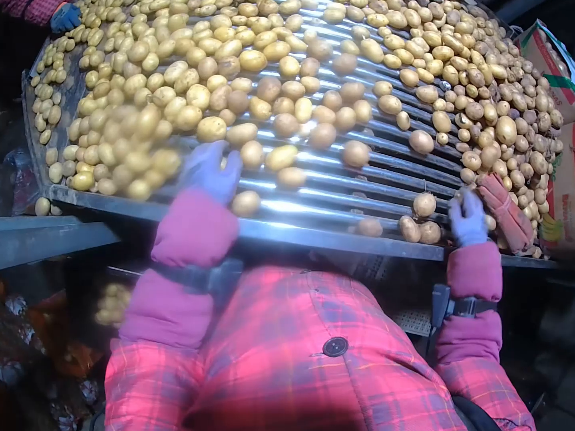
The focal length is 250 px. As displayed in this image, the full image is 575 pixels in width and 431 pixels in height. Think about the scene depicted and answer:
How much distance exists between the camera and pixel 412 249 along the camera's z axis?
1.219 feet

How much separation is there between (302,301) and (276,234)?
5.52 inches

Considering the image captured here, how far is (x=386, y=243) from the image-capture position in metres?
0.371

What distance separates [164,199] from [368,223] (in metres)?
0.340

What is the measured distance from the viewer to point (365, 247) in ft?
1.210

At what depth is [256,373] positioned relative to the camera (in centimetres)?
16.2

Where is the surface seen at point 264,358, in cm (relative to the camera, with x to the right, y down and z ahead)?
(-1.9, 11.8, 17.8)

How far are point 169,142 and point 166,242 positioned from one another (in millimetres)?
215

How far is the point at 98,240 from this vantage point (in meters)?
0.367

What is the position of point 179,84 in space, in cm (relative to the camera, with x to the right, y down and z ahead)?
(-19.5, -23.5, 36.6)

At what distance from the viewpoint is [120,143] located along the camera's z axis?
0.342 m

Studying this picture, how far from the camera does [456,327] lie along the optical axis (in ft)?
0.901

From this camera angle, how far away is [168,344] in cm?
21.9

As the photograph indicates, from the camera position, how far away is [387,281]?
99.7 centimetres

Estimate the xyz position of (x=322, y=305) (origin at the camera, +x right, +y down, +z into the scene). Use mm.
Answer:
(32, 85, 220)
